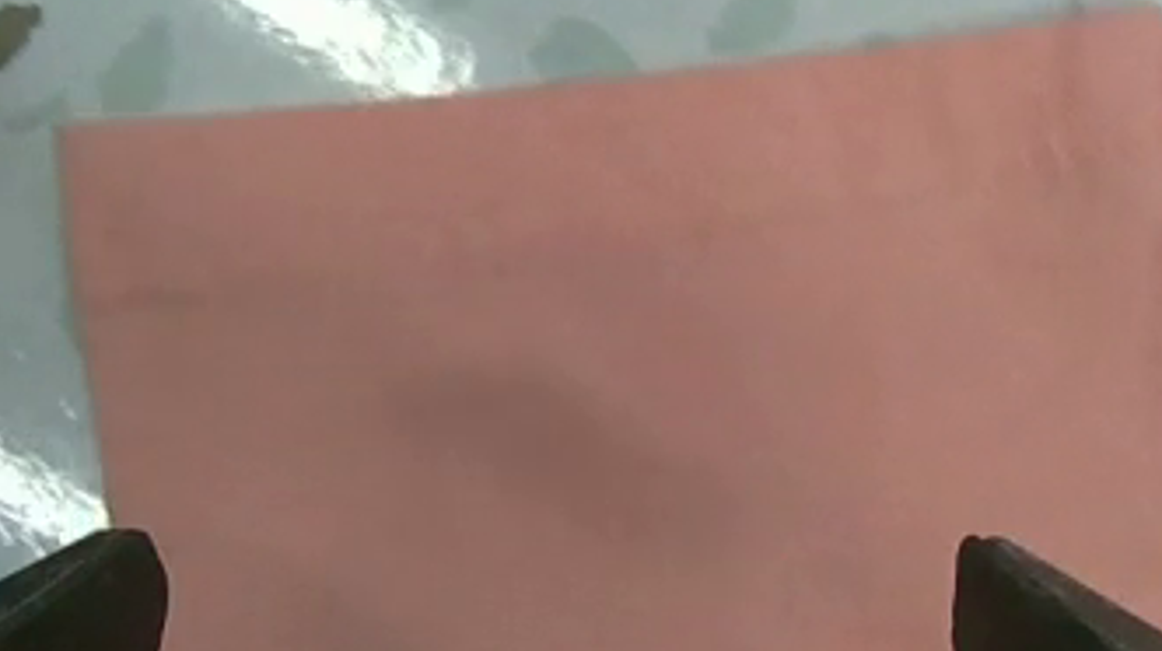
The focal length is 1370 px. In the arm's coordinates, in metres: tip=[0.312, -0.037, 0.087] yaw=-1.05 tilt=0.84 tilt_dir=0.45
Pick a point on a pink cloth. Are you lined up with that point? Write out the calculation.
Pink cloth: at (561, 432)
Going straight down, the gripper lands at: (535, 495)
Offset right in the picture: about 0.004 m
Offset up in the picture: about 0.011 m
Picture right, in the arm's axes = (cos(yaw), sin(yaw)) = (cos(-1.05), sin(-1.05)) = (0.498, -0.867)
Picture up, in the arm's axes = (-sin(yaw), cos(yaw)) = (0.867, 0.498)
Move = offset right * picture right + offset up * picture up = 0.004 * (0.498, -0.867) + 0.011 * (0.867, 0.498) = (0.012, 0.002) m
Goal = tip + move = (0.312, -0.037) + (0.012, 0.002) = (0.324, -0.035) m
Length of the move = sqrt(0.012^2 + 0.002^2) = 0.012 m
Lined up (within 0.02 m)? 0.012 < 0.02, so yes
